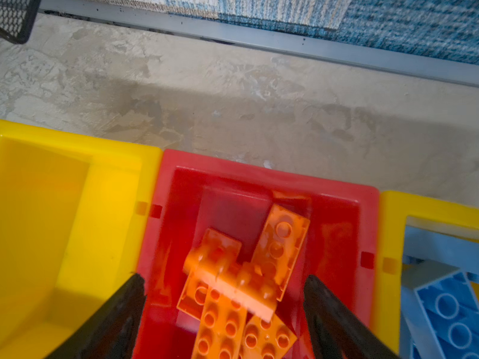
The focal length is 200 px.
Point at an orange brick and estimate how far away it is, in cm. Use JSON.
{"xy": [283, 234], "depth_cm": 16.0}
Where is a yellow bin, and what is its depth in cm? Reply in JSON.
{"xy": [42, 255], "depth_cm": 17.3}
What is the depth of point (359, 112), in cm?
18.9
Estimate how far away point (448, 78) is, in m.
0.201
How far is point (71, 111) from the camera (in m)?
0.222
